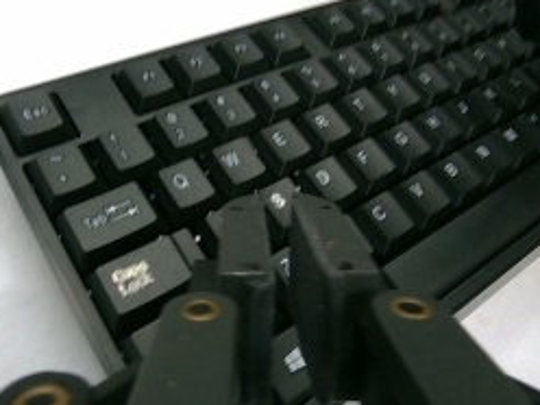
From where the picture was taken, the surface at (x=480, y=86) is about 20.2 centimetres away.
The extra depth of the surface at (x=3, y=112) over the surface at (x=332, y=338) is 5.7 centimetres.
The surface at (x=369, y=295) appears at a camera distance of 7.6 centimetres.
